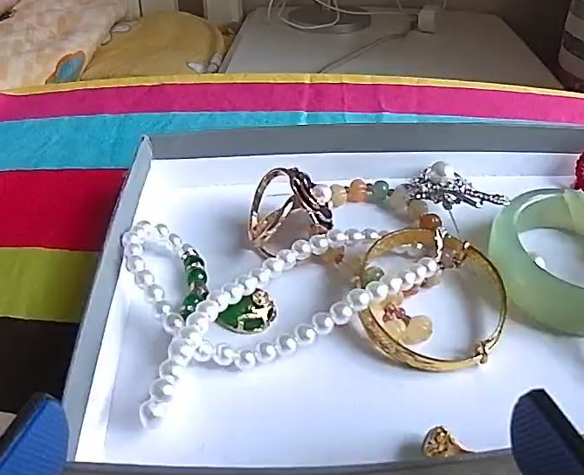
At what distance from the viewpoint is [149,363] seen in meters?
0.185

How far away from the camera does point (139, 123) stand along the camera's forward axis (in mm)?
330

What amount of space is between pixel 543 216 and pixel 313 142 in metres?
0.117

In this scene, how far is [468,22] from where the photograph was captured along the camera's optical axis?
94.1cm

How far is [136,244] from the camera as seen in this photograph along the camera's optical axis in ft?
0.670

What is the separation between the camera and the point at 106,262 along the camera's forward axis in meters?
0.187

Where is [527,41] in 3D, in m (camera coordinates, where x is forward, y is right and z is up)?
(1.016, 0.501, 0.418)

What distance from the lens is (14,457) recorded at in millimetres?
82

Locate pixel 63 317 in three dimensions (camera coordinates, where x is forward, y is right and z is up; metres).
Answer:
(0.208, -0.095, -0.033)

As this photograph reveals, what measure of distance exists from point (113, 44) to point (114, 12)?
0.087 metres

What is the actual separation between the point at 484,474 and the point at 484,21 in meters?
1.002

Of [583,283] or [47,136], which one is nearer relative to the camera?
[583,283]

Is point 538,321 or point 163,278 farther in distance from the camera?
point 163,278

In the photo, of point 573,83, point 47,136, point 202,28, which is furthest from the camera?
point 202,28

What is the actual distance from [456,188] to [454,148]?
0.040 meters

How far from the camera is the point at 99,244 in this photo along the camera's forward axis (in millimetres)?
242

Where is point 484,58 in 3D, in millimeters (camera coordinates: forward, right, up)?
(794, 309, 289)

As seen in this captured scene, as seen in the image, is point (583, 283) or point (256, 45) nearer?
point (583, 283)

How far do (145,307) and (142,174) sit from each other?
7.0 cm

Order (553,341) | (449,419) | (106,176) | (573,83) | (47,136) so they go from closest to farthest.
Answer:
(449,419) < (553,341) < (106,176) < (47,136) < (573,83)

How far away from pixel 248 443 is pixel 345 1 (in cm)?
99.9

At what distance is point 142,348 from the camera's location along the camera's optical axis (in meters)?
0.190

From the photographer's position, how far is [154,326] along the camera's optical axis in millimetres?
198
